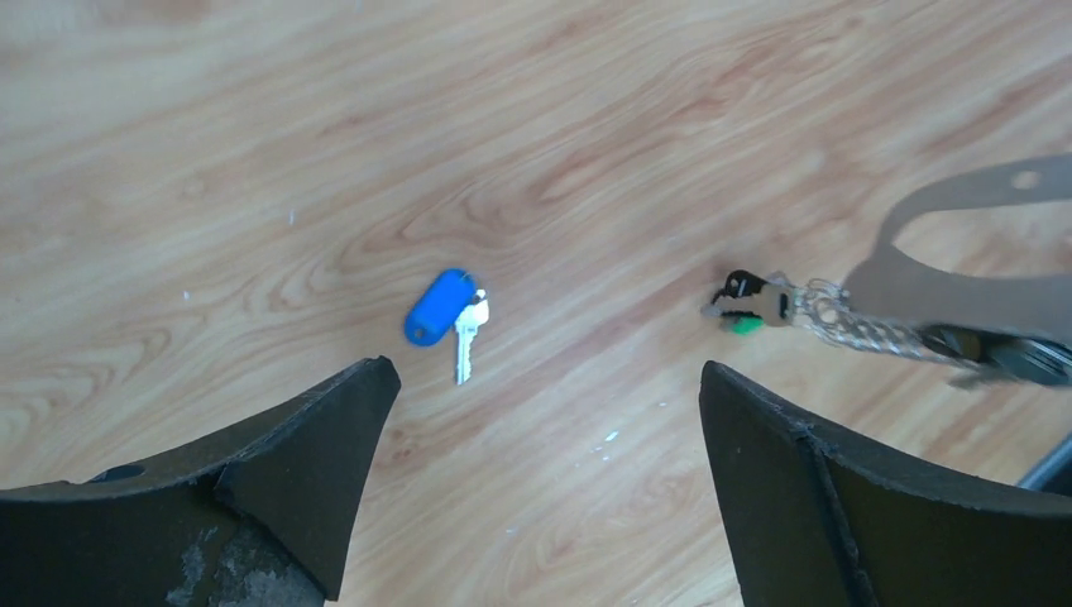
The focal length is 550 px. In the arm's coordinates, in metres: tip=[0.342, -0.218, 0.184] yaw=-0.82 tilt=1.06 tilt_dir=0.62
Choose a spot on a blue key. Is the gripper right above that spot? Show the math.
Blue key: pixel (448, 296)
Spot straight below the gripper: (471, 381)
Gap right in the image ≈ -0.015 m
Gap up in the image ≈ 0.045 m
Image right, in the arm's axes = (cos(yaw), sin(yaw)) = (cos(-0.82), sin(-0.82)) = (0.682, -0.731)
Image up, in the arm's axes = (-sin(yaw), cos(yaw)) = (0.731, 0.682)
Move = gap right · image right + gap up · image up = -0.015 · (0.682, -0.731) + 0.045 · (0.731, 0.682) = (0.023, 0.042) m
Goal = tip + move = (0.342, -0.218) + (0.023, 0.042) = (0.365, -0.176) m
Length of the move = √(0.023² + 0.042²) = 0.048 m
Lined up (within 0.02 m)? 0.048 ≥ 0.02, so no
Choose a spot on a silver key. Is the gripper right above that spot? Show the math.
Silver key: pixel (474, 315)
Spot straight below the gripper: (471, 381)
Gap right in the image ≈ 0.000 m
Gap up in the image ≈ 0.037 m
Image right, in the arm's axes = (cos(yaw), sin(yaw)) = (cos(-0.82), sin(-0.82)) = (0.682, -0.731)
Image up, in the arm's axes = (-sin(yaw), cos(yaw)) = (0.731, 0.682)
Move = gap right · image right + gap up · image up = 0.000 · (0.682, -0.731) + 0.037 · (0.731, 0.682) = (0.027, 0.025) m
Goal = tip + move = (0.342, -0.218) + (0.027, 0.025) = (0.369, -0.193) m
Length of the move = √(0.027² + 0.025²) = 0.037 m
Lined up (within 0.02 m)? 0.037 ≥ 0.02, so no
